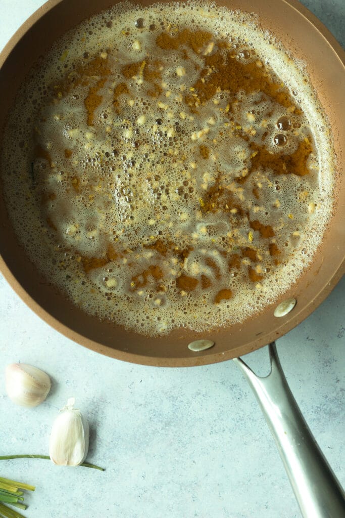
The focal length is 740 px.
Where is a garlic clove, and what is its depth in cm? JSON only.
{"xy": [69, 436], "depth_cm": 41.2}
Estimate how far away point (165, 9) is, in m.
0.413
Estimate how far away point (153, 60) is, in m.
0.413
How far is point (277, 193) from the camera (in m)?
0.414
